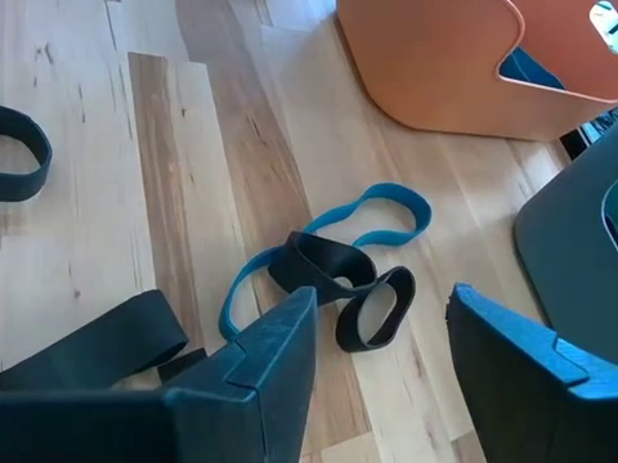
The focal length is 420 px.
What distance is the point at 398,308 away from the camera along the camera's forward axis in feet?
0.74

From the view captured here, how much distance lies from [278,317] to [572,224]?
0.24 m

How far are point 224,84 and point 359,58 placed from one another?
0.353 ft

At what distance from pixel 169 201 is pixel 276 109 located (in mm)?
99

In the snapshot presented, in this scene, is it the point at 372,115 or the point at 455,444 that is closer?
the point at 455,444

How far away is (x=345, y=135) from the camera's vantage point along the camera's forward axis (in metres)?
0.29

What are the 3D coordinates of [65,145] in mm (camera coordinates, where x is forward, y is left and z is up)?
(207, 114, 40)

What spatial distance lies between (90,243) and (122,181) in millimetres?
35

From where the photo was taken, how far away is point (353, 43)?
1.024 feet

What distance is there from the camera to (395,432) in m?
0.20

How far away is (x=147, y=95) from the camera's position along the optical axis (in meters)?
0.24

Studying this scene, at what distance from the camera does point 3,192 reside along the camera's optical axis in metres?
0.18

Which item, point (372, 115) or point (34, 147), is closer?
point (34, 147)

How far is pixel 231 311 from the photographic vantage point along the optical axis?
0.659 feet

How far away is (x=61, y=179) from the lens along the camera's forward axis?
0.20 meters

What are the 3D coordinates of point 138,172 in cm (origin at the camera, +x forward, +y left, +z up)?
(21.5, 8.4, 2.9)

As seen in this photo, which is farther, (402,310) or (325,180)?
(325,180)
